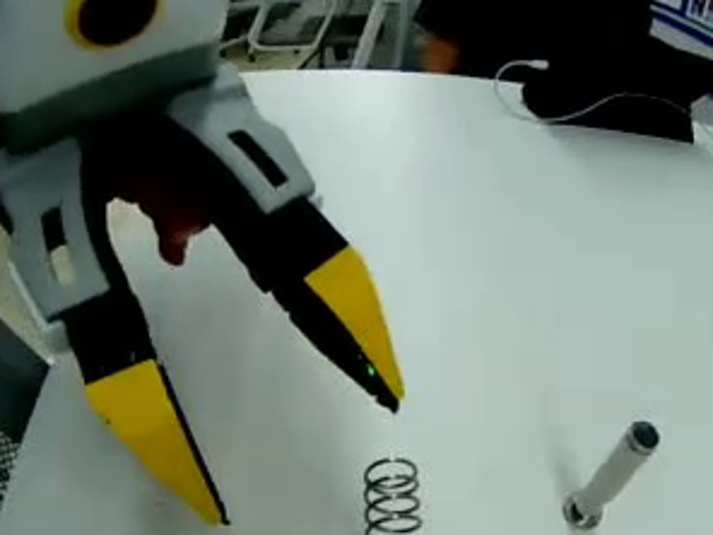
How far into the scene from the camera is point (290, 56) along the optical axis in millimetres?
3362

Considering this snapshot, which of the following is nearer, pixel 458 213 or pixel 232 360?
pixel 232 360

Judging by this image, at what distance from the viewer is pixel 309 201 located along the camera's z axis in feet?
0.521

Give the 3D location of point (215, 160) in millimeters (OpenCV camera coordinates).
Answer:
(-45, -35, 157)

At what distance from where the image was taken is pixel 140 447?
0.113m

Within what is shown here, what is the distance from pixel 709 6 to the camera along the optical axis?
2.378 m

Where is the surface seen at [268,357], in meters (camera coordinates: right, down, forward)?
(-0.042, 0.042, 0.235)

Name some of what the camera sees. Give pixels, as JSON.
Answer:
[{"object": "spring", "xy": [393, 526]}]

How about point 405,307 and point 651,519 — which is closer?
point 651,519

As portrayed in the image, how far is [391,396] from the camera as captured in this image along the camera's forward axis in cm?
14.7

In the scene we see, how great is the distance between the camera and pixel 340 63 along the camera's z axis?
2126mm

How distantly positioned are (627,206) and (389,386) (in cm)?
32.0

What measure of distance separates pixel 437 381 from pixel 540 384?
1.98 inches

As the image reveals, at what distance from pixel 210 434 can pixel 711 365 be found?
0.269 meters

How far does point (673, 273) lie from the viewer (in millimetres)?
303

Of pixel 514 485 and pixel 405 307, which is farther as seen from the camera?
pixel 405 307

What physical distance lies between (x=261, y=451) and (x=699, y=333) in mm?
259

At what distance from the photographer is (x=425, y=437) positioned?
0.201 m
